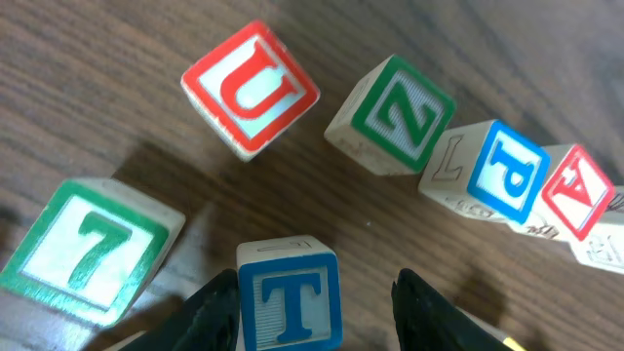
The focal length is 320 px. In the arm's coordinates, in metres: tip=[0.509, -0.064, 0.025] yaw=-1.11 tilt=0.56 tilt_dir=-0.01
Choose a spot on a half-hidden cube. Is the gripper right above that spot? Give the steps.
Half-hidden cube: pixel (289, 281)
Spot straight below the gripper: (311, 287)
Error right in the picture ≈ -0.007 m
Error up in the picture ≈ 0.002 m
Picture right, in the arm's axes = (cos(yaw), sin(yaw)) = (cos(-1.11), sin(-1.11)) = (0.445, -0.896)
Picture up, in the arm's axes = (-sin(yaw), cos(yaw)) = (0.896, 0.445)
Move = error right * picture right + error up * picture up = -0.007 * (0.445, -0.896) + 0.002 * (0.896, 0.445) = (-0.001, 0.007) m
New position = tip + move = (0.509, -0.064) + (-0.001, 0.007) = (0.508, -0.057) m
Distance to move = sqrt((-0.001)^2 + 0.007^2) = 0.007 m
Lined up (within 0.02 m)? 0.007 < 0.02, so yes
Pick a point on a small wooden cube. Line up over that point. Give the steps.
Small wooden cube: pixel (85, 261)
Spot straight below the gripper: (311, 287)
Error right in the picture ≈ -0.060 m
Error up in the picture ≈ 0.011 m
Picture right, in the arm's axes = (cos(yaw), sin(yaw)) = (cos(-1.11), sin(-1.11)) = (0.445, -0.896)
Picture up, in the arm's axes = (-sin(yaw), cos(yaw)) = (0.896, 0.445)
Move = error right * picture right + error up * picture up = -0.060 * (0.445, -0.896) + 0.011 * (0.896, 0.445) = (-0.017, 0.059) m
New position = tip + move = (0.509, -0.064) + (-0.017, 0.059) = (0.492, -0.005) m
Distance to move = sqrt((-0.017)^2 + 0.059^2) = 0.061 m
Lined up before the move (within 0.02 m)? 0.061 >= 0.02, so no
